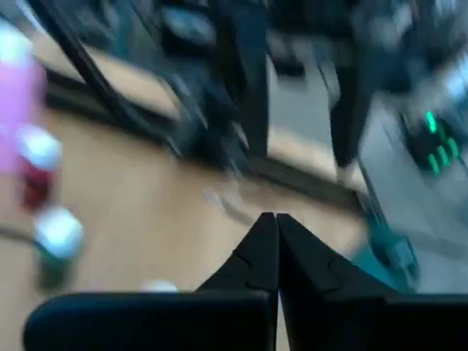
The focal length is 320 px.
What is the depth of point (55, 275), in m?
0.28
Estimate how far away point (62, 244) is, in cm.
25.1
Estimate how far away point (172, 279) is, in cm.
37.4
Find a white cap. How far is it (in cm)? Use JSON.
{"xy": [40, 146], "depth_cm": 29.8}
